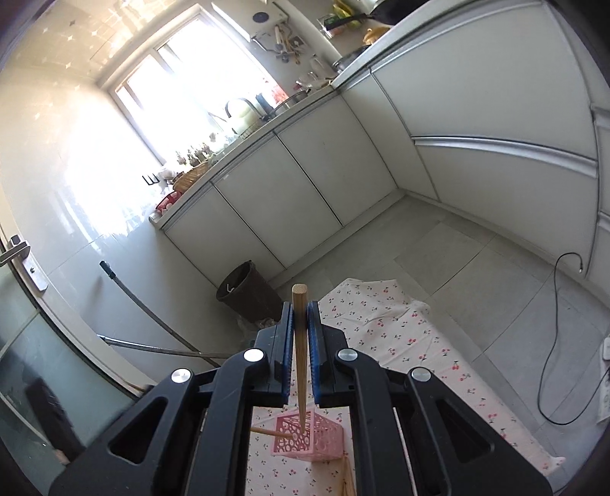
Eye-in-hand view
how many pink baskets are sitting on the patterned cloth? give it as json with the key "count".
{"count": 1}
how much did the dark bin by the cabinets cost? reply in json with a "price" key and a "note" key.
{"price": null, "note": "can't tell the price from the photo"}
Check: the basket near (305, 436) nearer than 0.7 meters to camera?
yes
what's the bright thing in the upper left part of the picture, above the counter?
it's a window with daylight coming through.
